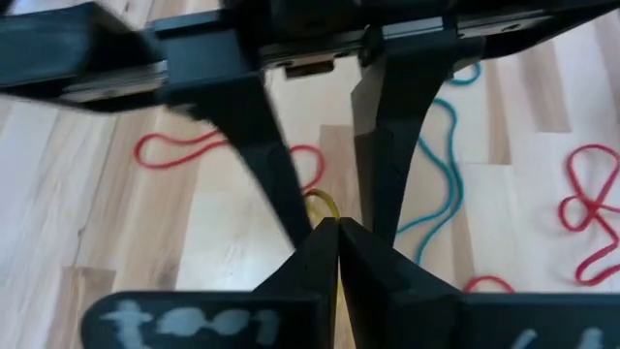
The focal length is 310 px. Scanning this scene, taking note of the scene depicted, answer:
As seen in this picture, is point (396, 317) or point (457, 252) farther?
point (457, 252)

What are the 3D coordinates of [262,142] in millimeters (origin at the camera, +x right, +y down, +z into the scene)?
(-15, -11, 97)

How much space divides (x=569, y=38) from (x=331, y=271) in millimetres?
294

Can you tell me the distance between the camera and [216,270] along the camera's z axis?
0.207 m

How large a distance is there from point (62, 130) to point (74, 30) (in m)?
0.228

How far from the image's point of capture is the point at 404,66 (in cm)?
8.7

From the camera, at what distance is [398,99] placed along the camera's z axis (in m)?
0.093

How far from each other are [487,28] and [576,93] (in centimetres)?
18.1

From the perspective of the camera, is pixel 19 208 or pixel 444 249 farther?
pixel 19 208

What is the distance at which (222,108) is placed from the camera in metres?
0.088

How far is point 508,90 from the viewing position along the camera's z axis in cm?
23.3

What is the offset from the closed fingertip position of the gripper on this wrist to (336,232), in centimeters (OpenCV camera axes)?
(-0.3, -0.3, -1.7)

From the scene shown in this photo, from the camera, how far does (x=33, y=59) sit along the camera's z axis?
0.077 m

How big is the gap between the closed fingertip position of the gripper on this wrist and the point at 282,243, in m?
0.107

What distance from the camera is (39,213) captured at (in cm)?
23.1

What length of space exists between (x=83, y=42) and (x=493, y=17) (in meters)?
0.120

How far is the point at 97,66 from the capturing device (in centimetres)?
8.5

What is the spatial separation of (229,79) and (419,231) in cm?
16.5

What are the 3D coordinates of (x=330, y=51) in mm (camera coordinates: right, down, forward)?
(6, -42, 104)

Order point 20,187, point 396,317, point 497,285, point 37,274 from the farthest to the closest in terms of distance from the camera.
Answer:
point 20,187
point 37,274
point 497,285
point 396,317

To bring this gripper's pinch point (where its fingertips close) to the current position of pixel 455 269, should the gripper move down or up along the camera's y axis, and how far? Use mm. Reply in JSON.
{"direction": "down", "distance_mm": 39}

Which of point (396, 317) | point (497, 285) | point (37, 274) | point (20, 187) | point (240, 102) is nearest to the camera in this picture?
point (396, 317)

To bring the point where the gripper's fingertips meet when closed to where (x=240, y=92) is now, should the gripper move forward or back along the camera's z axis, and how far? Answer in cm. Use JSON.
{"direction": "back", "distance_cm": 2.4}

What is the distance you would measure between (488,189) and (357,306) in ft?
0.556

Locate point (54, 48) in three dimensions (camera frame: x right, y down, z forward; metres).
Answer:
(-0.064, -0.032, 0.077)

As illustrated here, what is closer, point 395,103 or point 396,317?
point 396,317

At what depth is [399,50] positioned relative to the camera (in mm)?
84
